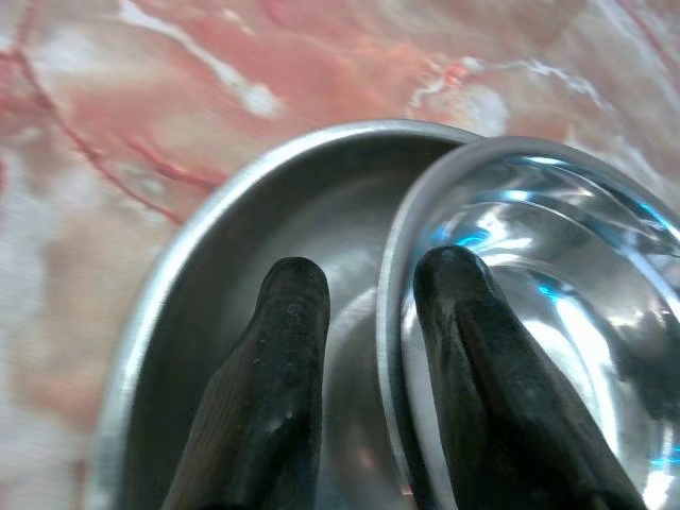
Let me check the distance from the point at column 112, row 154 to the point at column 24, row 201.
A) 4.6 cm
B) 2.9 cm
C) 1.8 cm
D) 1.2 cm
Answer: B) 2.9 cm
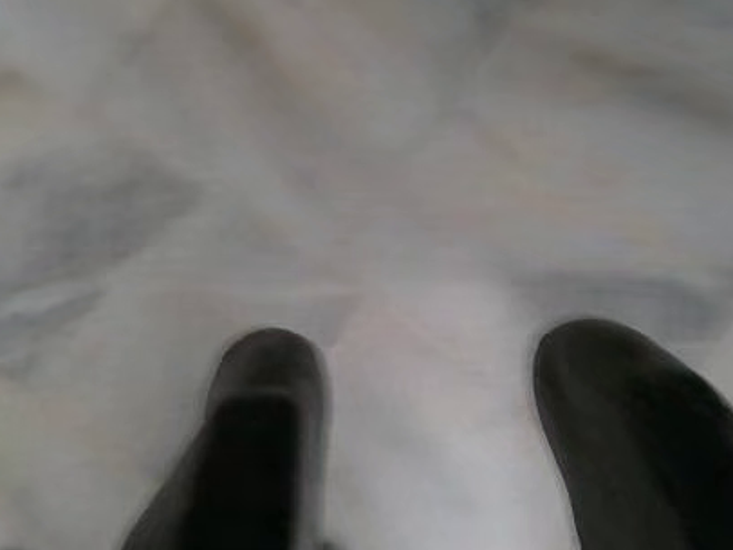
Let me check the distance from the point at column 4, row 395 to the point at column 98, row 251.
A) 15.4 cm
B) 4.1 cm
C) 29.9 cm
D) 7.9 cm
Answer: A) 15.4 cm
